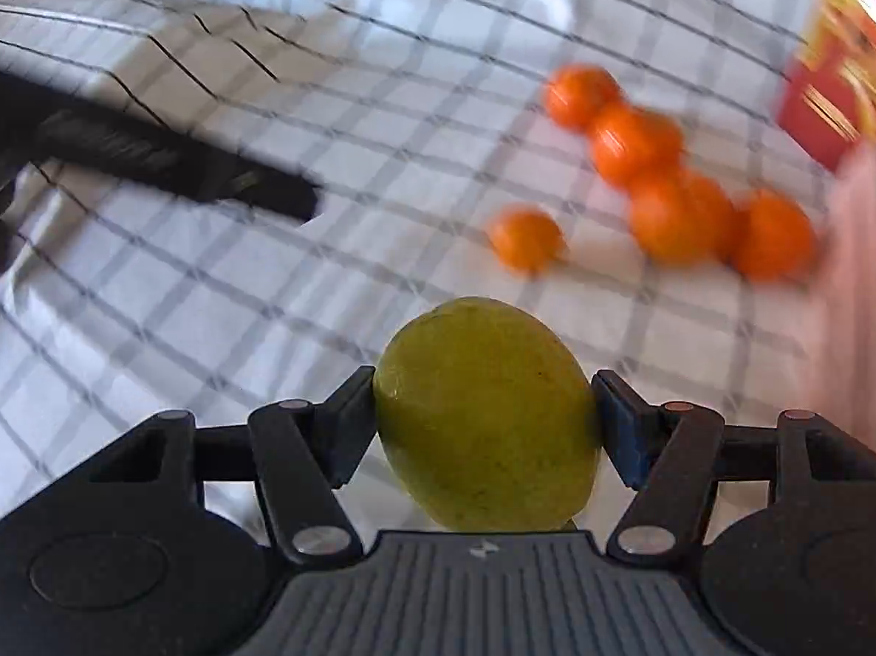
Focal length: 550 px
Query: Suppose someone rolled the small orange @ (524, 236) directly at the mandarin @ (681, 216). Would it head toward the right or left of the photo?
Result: Right.
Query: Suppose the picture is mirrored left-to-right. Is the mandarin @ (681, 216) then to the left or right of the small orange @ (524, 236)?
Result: Left.
